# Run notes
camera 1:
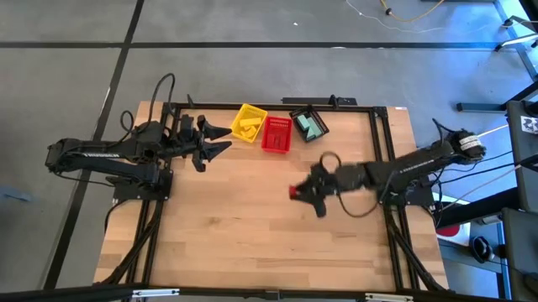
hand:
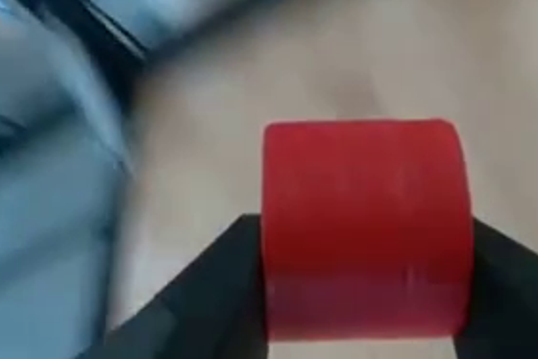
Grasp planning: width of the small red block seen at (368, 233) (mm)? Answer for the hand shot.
Around 30 mm across.
